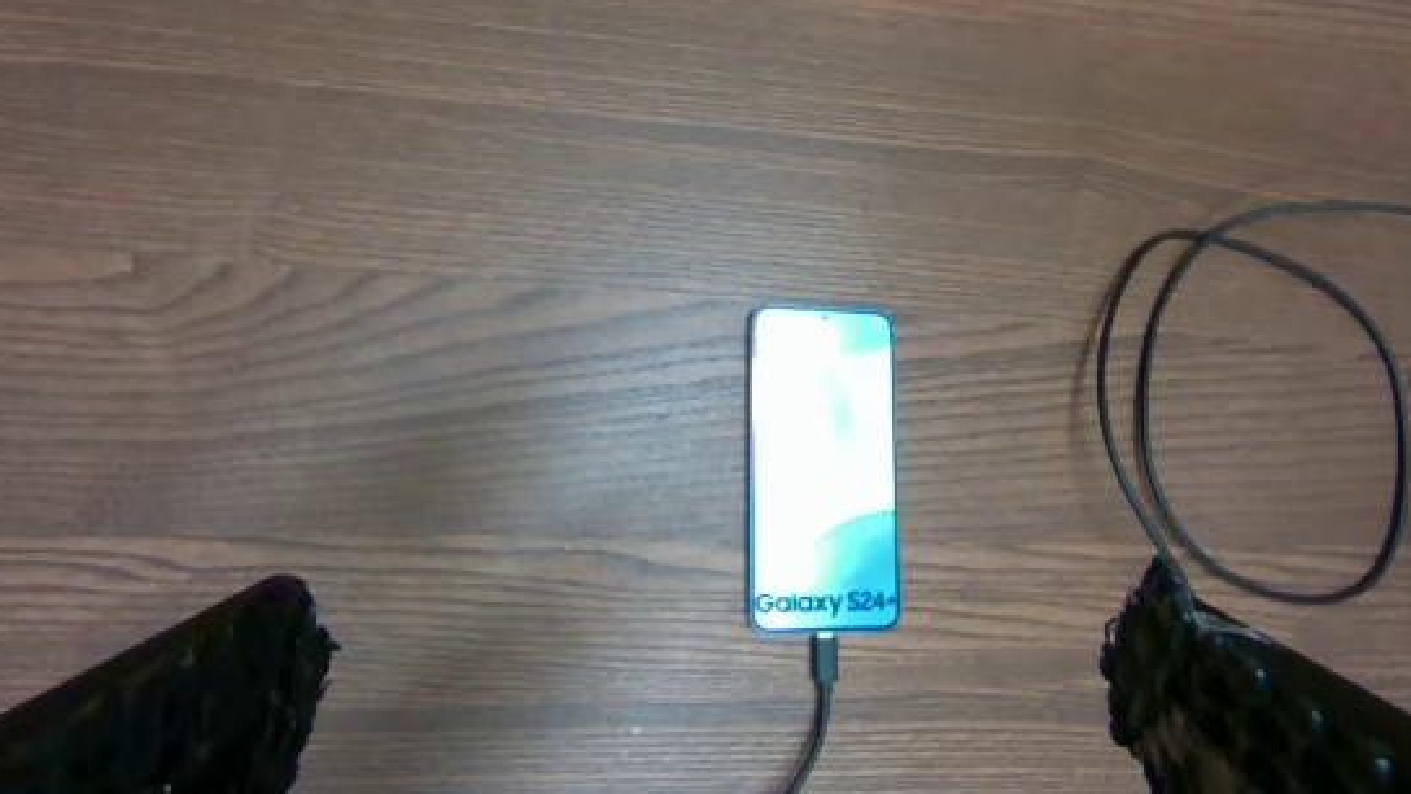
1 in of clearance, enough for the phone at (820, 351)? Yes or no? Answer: no
